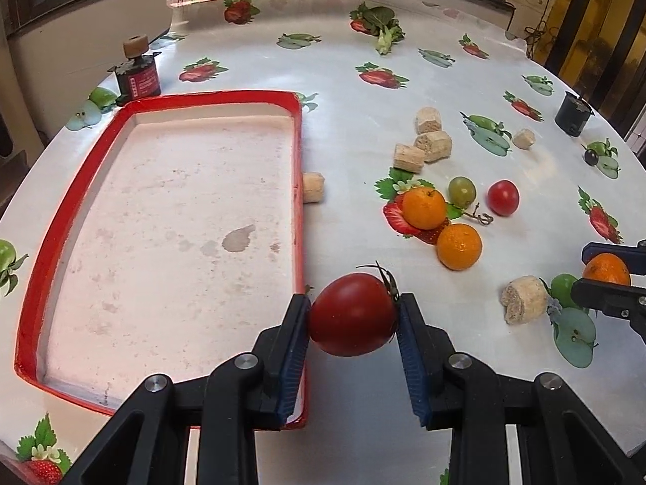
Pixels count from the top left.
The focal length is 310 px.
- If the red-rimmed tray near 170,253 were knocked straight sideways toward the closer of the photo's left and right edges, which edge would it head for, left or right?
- left
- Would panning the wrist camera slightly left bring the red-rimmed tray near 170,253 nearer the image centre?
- yes
